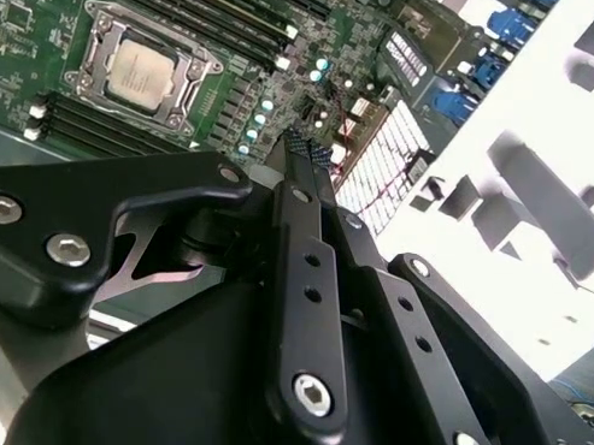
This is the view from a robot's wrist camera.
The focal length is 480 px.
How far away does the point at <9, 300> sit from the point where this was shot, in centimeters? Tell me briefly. Relative to the camera, the point at <9, 300> sits at a depth of 6.7 centimeters.
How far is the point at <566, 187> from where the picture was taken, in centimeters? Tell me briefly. In this image, the depth of the point at <566, 187> is roughly 34.6 centimeters.
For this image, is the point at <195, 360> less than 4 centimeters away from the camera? no
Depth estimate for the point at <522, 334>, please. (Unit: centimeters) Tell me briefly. The depth of the point at <522, 334> is 53.8 centimeters.
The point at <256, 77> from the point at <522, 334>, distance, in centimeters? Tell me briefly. A string stretched from the point at <256, 77> to the point at <522, 334> would measure 40.4 centimeters.
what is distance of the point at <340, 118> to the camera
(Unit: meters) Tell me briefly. The depth of the point at <340, 118> is 0.356 meters.
